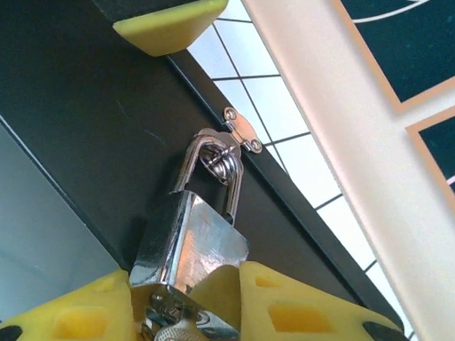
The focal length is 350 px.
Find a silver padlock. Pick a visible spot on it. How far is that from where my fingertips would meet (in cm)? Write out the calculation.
Where the fingertips would meet: at (187, 287), depth ≈ 9.3 cm
Silver padlock: at (192, 251), depth ≈ 8.3 cm
Forward = object depth − fingertip depth = 8.3 − 9.3 = -1.0 cm
Right of the fingertips ≈ 0.1 cm
Down from the fingertips ≈ -1.2 cm
Total distance = √(forward² + right² + down²) = √((-1.0)² + 0.1² + (-1.2)²) = 1.6 cm
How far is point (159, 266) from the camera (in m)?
0.078
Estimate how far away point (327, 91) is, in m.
0.531
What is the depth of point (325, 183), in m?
0.487
